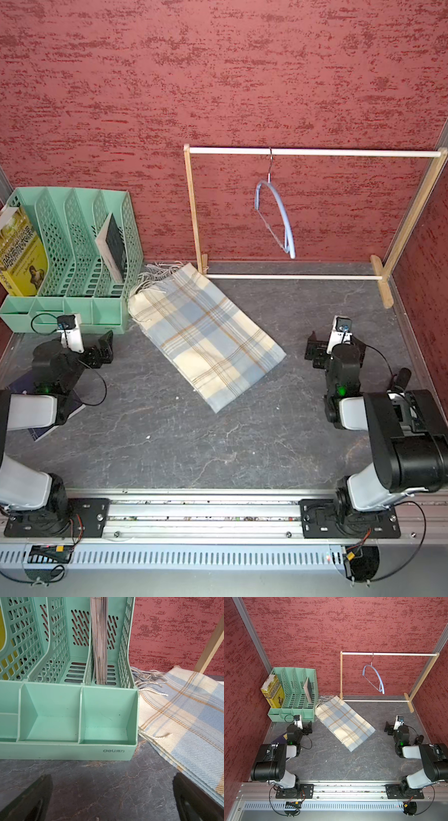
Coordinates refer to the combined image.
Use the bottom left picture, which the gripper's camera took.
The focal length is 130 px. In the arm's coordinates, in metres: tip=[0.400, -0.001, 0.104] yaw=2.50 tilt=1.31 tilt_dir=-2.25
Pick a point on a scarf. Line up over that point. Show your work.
Scarf: at (215, 723)
Going straight down, the gripper lands at: (104, 810)
Error right in the image ≈ 0.230 m
Error up in the image ≈ 0.140 m
Image right, in the arm's axes = (cos(yaw), sin(yaw)) = (cos(2.50), sin(2.50)) = (-0.801, 0.598)
Image up, in the arm's axes = (-sin(yaw), cos(yaw)) = (-0.598, -0.801)
Move = error right × image right + error up × image up = 0.230 × (-0.801, 0.598) + 0.140 × (-0.598, -0.801) = (-0.268, 0.025) m
Target = tip + move = (0.400, -0.001) + (-0.268, 0.025) = (0.132, 0.024) m
Distance to move = √((-0.268)² + 0.025²) = 0.269 m
Already lined up (within 0.02 m)? 0.269 ≥ 0.02, so no
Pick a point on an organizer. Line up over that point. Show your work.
Organizer: at (38, 750)
Going straight down, the gripper lands at: (104, 810)
Error right in the image ≈ -0.095 m
Error up in the image ≈ 0.056 m
Image right, in the arm's axes = (cos(yaw), sin(yaw)) = (cos(2.50), sin(2.50)) = (-0.801, 0.598)
Image up, in the arm's axes = (-sin(yaw), cos(yaw)) = (-0.598, -0.801)
Move = error right × image right + error up × image up = -0.095 × (-0.801, 0.598) + 0.056 × (-0.598, -0.801) = (0.043, -0.102) m
Target = tip + move = (0.400, -0.001) + (0.043, -0.102) = (0.443, -0.103) m
Distance to move = √(0.043² + (-0.102)²) = 0.111 m
Already lined up (within 0.02 m)? 0.111 ≥ 0.02, so no
